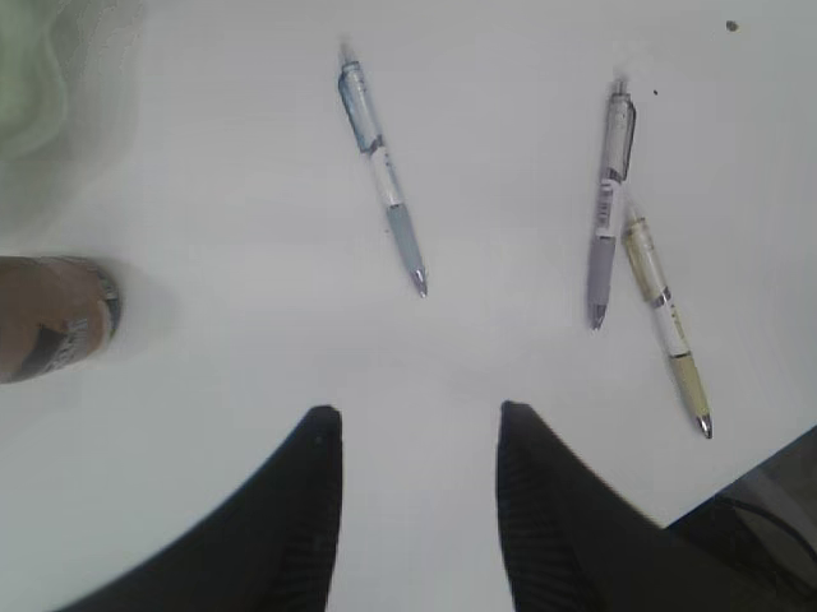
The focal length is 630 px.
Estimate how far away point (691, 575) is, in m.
0.067
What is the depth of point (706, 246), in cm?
37.5
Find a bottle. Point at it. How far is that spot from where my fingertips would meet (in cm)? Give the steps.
Where the fingertips would meet: pixel (420, 450), depth ≈ 12.0 cm
Bottle: pixel (60, 306), depth ≈ 28.9 cm
Forward = object depth − fingertip depth = 28.9 − 12.0 = 16.9 cm
Right of the fingertips ≈ -16.1 cm
Down from the fingertips ≈ -2.2 cm
Total distance = √(forward² + right² + down²) = √(16.9² + (-16.1)² + (-2.2)²) = 23.4 cm
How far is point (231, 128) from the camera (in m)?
0.356
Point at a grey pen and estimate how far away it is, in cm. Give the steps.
Position in the image: (352, 89)
Opposite edges: (340, 50), (420, 295)
Span in the image = √((420 − 340)² + (295 − 50)²) = 258 px
Actual span ≈ 14.7 cm
Distance from the camera = focal length × actual span / span in the image = 630 × 14.7 / 258 = 35.9 cm
